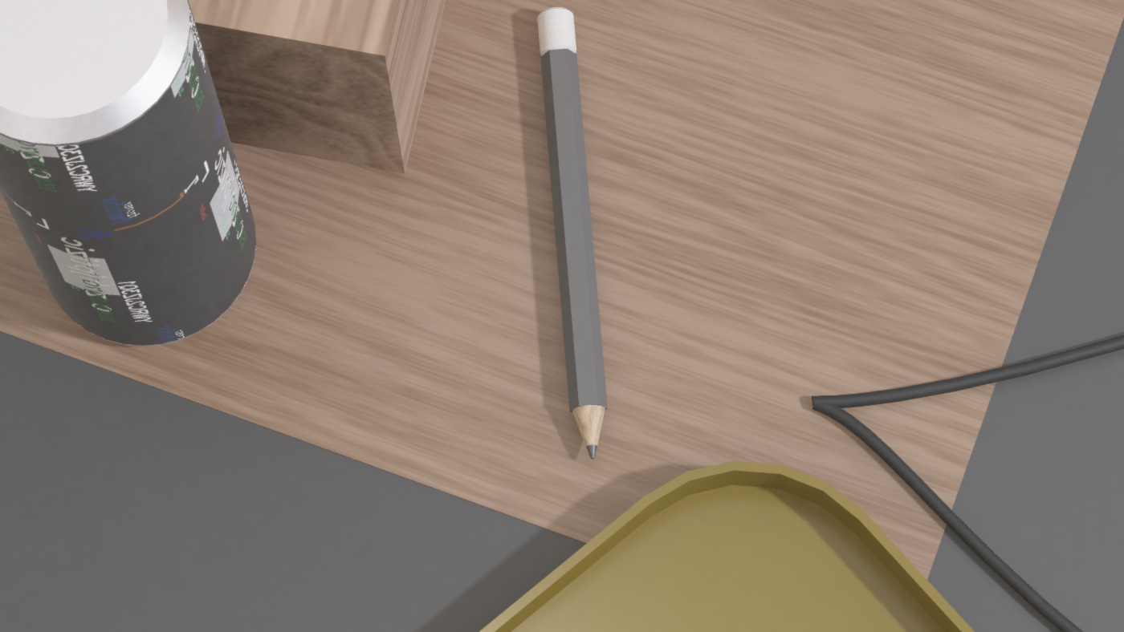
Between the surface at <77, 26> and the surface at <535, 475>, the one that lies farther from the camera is the surface at <535, 475>.
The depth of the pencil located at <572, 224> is 29.3 inches.
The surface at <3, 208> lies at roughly 29.8 inches from the camera.
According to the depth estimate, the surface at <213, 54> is 28.0 inches from the camera.
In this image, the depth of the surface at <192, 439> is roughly 29.0 inches.
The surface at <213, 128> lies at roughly 26.3 inches from the camera.
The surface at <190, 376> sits 29.2 inches from the camera.
